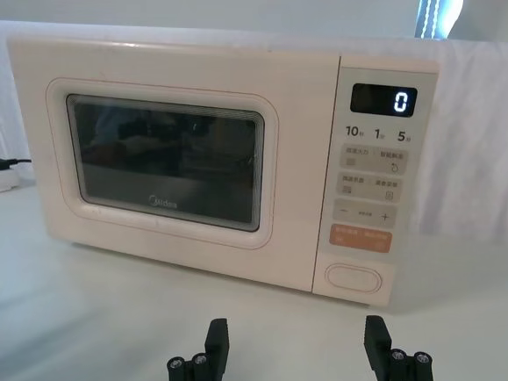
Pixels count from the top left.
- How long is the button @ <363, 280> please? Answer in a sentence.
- The overall length of the button @ <363, 280> works out to 57 mm.
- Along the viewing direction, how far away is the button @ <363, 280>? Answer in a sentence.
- In camera coordinates, the button @ <363, 280> has a depth of 357 mm.
